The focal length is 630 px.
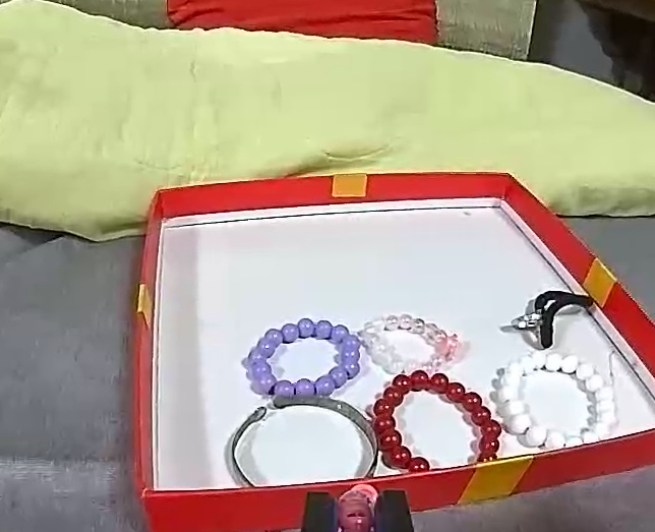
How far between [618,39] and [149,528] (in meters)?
1.189

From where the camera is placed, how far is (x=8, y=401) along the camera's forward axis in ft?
0.918

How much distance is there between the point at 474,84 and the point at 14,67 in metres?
0.399

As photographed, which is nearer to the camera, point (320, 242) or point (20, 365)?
point (20, 365)

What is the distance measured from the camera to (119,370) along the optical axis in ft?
1.013

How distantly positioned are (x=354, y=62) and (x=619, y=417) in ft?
1.214

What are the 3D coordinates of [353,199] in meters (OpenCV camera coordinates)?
(0.019, -0.049, 0.456)

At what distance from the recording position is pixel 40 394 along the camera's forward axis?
0.941ft

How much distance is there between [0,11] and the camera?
62.5 centimetres

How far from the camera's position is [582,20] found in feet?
3.479

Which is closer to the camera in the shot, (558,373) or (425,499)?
(425,499)

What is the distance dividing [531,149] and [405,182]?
4.79 inches

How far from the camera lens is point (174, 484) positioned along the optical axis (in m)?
0.239

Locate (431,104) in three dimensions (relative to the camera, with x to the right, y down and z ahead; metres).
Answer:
(0.088, -0.141, 0.522)

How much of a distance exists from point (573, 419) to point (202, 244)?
257 mm

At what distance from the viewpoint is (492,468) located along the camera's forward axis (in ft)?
0.752

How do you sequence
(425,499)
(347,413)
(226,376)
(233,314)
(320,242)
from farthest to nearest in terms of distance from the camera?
(320,242) → (233,314) → (226,376) → (347,413) → (425,499)

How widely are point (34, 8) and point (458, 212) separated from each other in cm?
55.9

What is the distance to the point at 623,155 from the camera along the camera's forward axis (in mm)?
503

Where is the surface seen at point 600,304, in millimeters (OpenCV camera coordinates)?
(167, 20, 358)

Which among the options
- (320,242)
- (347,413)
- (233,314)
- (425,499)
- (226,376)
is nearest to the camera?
(425,499)

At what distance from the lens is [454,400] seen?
288 millimetres

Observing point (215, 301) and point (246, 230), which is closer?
point (215, 301)
